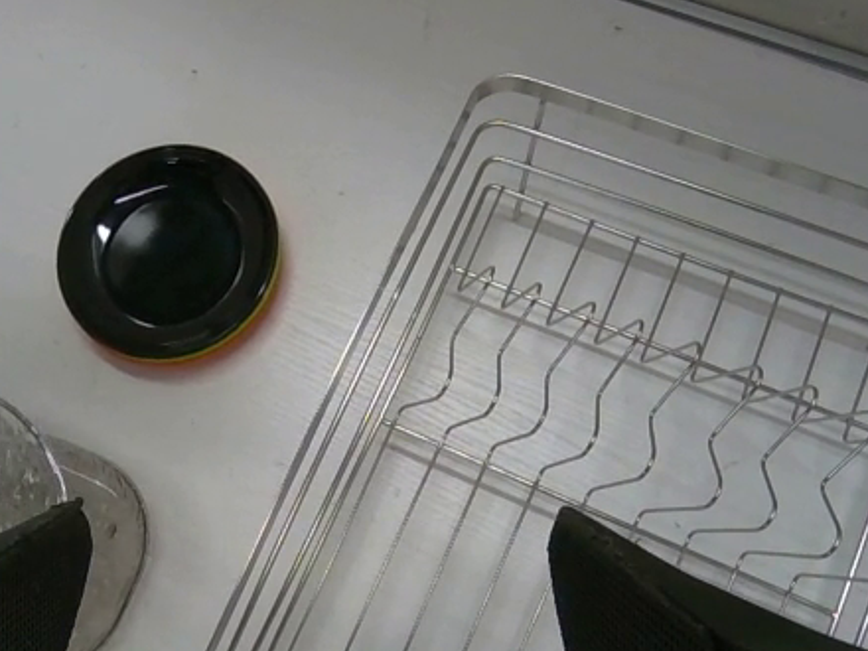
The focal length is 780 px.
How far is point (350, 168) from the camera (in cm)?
53.7
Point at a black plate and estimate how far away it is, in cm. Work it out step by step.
Position in the image: (166, 263)
Opposite edges: (58, 253), (277, 253)
Size in the image = 277 - 58 = 219 px
Actual size ~ 15.0 cm
Depth = focal length * actual size / size in the image = 780 * 15.0 / 219 = 53.4 cm
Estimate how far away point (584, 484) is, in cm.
47.3
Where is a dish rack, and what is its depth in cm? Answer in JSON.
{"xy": [671, 332], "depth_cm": 48.6}
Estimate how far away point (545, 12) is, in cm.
54.6
